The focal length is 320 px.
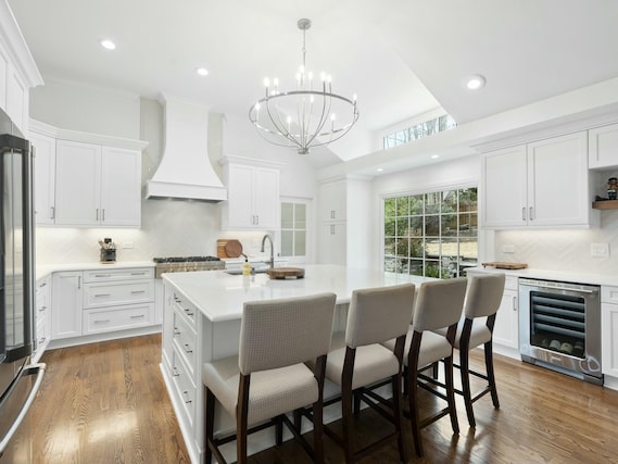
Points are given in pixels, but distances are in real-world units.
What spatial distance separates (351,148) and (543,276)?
11.2ft

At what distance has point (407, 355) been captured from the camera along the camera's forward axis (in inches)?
77.2

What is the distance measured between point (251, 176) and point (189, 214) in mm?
1131

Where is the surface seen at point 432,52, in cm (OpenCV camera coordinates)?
(123, -179, 323)

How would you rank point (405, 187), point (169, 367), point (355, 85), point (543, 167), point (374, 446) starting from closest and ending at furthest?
point (374, 446), point (169, 367), point (543, 167), point (355, 85), point (405, 187)

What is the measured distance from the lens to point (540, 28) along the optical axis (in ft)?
9.05

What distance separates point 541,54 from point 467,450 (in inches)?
129

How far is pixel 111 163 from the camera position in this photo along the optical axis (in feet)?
13.1

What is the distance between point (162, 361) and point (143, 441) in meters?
1.13

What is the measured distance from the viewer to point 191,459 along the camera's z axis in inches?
71.2

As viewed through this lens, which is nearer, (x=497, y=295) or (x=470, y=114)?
(x=497, y=295)

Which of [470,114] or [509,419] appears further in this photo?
[470,114]

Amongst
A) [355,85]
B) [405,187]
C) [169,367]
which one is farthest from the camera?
[405,187]

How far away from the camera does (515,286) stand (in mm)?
3434

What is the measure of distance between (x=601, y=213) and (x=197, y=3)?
14.1 feet

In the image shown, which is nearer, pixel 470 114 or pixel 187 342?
pixel 187 342

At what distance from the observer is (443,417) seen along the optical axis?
230cm

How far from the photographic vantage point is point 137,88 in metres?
4.22

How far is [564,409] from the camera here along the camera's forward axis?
246 centimetres

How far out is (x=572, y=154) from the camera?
322 cm

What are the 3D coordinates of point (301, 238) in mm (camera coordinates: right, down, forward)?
(-160, 124, 6186)

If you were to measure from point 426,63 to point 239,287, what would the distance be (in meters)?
2.98

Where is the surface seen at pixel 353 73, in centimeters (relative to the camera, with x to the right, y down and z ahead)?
(52, -189, 381)
